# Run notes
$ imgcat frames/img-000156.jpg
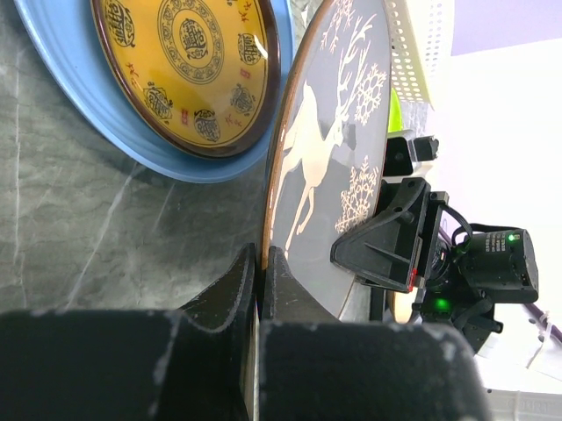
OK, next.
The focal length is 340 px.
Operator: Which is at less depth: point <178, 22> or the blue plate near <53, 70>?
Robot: The blue plate near <53, 70>
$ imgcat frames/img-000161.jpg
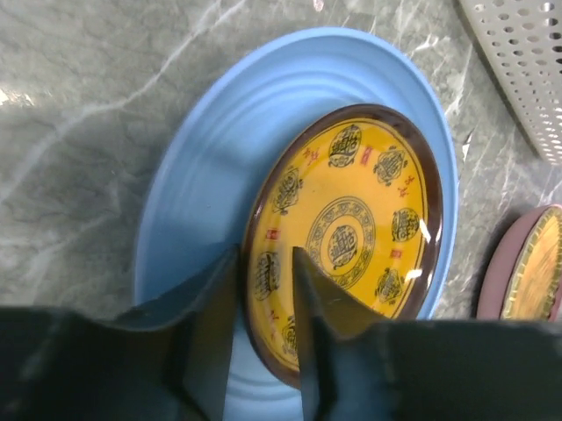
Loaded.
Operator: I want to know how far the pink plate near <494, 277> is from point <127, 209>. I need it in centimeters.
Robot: 31 cm
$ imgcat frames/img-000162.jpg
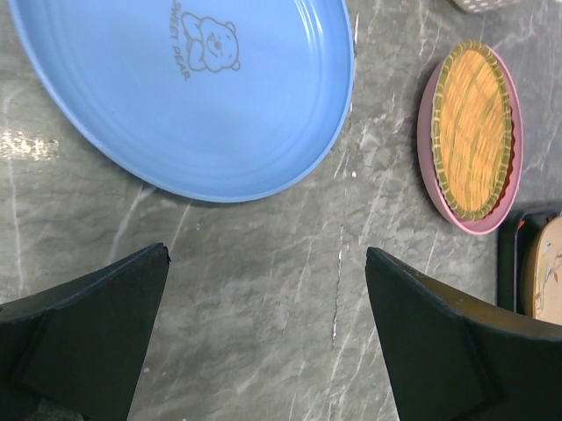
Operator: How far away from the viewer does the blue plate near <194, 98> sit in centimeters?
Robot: 21 cm
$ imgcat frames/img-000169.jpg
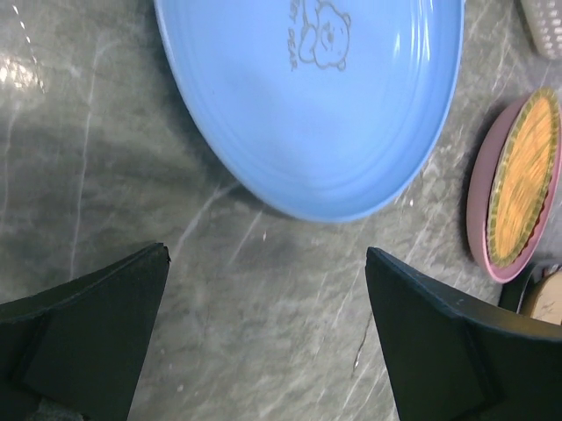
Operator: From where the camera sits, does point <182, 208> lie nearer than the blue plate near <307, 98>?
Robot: Yep
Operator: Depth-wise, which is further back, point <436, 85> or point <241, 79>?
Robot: Point <436, 85>
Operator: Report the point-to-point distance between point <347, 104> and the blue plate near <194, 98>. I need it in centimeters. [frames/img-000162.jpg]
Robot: 11 cm
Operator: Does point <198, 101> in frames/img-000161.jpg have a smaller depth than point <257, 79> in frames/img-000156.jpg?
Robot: Yep
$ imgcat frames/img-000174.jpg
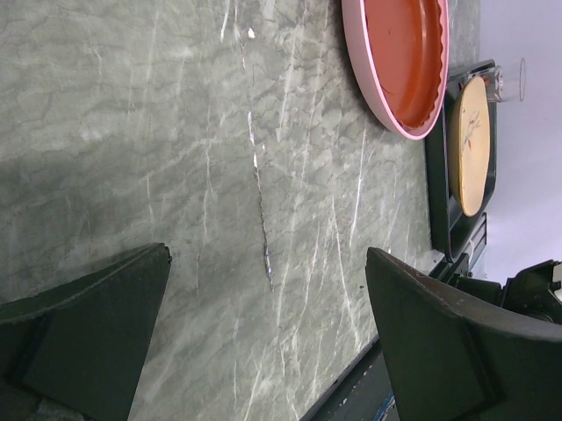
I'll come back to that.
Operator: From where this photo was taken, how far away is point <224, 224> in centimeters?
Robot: 18 cm
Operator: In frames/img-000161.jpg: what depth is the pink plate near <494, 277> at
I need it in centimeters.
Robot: 31 cm
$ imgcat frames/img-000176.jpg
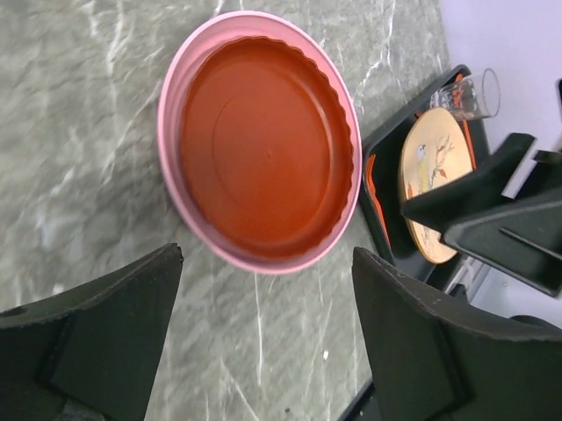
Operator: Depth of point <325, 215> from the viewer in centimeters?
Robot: 32 cm
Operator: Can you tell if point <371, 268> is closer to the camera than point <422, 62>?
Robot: Yep
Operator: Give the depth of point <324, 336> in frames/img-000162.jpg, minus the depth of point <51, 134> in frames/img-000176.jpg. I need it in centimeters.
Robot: 9 cm
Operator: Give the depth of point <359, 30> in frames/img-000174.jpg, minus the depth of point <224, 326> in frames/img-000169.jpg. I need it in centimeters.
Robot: 4 cm
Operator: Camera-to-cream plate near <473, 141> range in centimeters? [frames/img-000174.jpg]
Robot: 55 cm
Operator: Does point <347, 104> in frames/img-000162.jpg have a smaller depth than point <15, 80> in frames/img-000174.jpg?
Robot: Nope
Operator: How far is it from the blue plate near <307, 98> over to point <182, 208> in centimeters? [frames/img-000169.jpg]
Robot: 9 cm
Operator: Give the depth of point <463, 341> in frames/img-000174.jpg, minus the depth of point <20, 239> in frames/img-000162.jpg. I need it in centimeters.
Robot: -10 cm
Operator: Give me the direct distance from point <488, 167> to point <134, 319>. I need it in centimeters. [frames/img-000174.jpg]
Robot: 68 cm
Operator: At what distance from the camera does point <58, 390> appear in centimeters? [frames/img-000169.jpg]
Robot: 8 cm
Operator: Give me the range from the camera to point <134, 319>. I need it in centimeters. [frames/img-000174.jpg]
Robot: 12 cm
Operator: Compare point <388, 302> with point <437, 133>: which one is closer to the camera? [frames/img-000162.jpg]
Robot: Point <388, 302>
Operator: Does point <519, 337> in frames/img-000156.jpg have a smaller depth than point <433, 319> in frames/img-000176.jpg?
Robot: Nope
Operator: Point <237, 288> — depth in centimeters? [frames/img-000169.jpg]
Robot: 19 cm
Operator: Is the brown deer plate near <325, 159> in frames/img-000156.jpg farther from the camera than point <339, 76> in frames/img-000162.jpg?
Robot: Nope
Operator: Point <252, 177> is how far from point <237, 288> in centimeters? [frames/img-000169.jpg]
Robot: 7 cm
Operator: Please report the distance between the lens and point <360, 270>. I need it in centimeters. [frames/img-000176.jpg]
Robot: 13 cm
